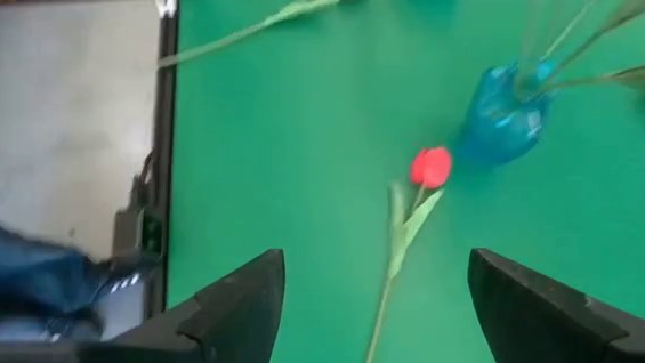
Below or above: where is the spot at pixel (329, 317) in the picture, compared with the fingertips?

below

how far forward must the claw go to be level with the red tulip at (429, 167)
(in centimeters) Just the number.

29.5

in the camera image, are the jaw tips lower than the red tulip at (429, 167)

yes

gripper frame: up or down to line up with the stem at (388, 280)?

down

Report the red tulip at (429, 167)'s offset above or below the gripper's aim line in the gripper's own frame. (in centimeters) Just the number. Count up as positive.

-5.0

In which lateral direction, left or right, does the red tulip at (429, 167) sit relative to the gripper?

right

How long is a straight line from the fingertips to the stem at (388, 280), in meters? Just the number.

0.284

